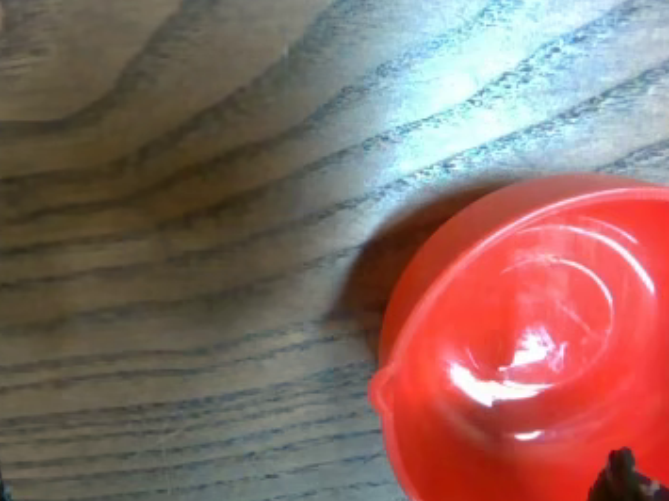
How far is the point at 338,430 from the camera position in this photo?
0.124 meters

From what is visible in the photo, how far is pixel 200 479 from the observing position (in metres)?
0.125

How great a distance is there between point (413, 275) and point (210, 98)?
0.160ft

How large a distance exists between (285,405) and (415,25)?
0.250 ft

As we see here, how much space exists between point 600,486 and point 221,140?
8.6 centimetres

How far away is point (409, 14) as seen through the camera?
111 mm

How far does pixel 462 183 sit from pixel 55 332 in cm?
8.4

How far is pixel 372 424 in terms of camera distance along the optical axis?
0.407ft

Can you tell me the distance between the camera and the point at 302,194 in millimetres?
116

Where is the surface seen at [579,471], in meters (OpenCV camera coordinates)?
(0.045, 0.041, 0.113)

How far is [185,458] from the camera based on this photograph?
0.406ft

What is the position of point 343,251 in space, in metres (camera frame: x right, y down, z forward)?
(0.002, 0.000, 0.118)

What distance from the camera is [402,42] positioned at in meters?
0.112

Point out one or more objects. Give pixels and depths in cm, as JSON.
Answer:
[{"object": "red scoop", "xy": [605, 341], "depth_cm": 11.5}]

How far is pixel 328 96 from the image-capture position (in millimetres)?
113
